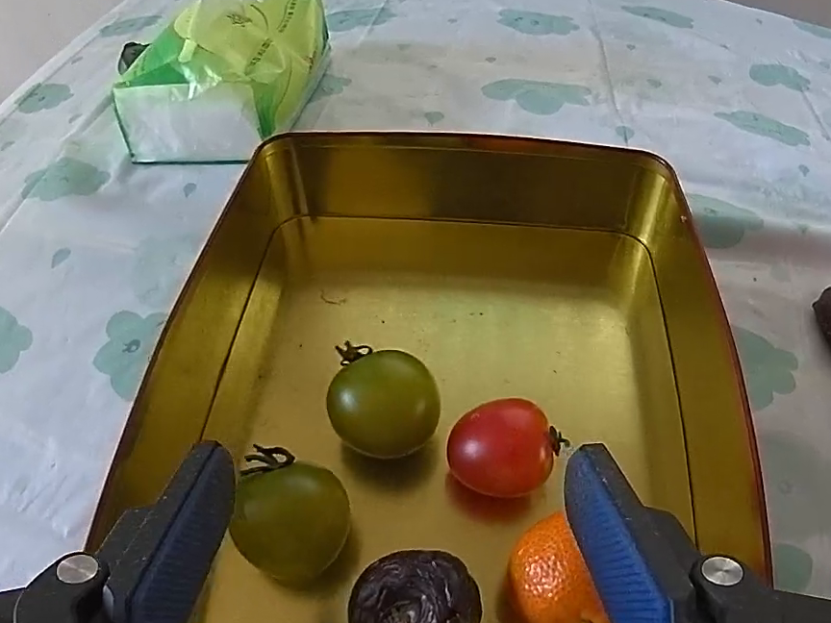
> Does the green tomato located at (381, 400) come in wider than 0.06 m?
No.
> Which way across the photo must the tangerine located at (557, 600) be dragged so that it reaches the green tomato located at (381, 400)? Answer right or left.
Left.
> I need the image direction: is the tangerine up or down from the green tomato located at (381, 400) in this shot?
Down.
